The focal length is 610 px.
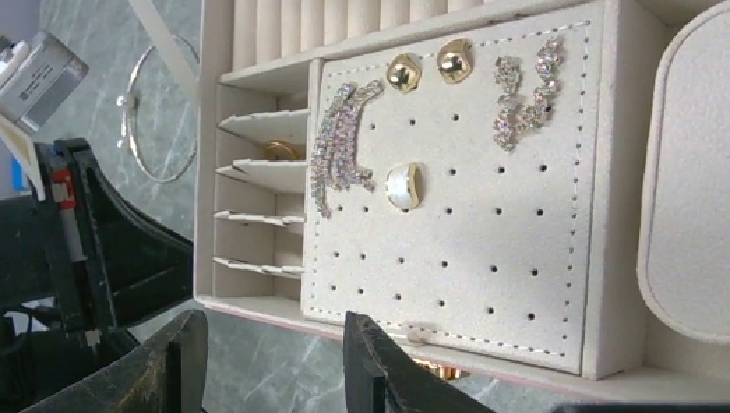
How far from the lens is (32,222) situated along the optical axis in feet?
0.932

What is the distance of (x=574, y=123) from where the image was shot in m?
0.165

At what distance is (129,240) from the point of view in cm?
32.1

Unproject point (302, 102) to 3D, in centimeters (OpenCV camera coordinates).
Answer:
(-2.7, -4.4, 26.0)

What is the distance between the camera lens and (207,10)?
26.7cm

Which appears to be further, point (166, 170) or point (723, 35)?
point (166, 170)

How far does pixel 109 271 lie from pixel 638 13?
26.8 centimetres

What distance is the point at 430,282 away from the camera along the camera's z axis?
0.190 m

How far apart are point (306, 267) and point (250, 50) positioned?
10.4 cm

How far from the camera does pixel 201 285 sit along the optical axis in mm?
264

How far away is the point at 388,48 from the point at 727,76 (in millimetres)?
105

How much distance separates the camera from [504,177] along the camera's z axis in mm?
176

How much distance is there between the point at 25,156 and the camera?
273 millimetres

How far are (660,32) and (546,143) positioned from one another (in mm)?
39

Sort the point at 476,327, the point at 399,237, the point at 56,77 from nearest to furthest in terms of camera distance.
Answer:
the point at 476,327, the point at 399,237, the point at 56,77

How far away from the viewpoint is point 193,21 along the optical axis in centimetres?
42.8

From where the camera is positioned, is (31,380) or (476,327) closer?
(476,327)

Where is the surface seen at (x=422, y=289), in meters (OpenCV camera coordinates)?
(0.017, 0.026, 0.191)

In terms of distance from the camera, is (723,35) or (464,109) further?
(464,109)

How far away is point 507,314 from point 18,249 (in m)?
0.237

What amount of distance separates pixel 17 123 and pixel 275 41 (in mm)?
124

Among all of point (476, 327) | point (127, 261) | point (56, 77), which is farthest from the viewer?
point (127, 261)

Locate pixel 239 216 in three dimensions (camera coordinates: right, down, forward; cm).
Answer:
(-5.4, 0.5, 25.5)
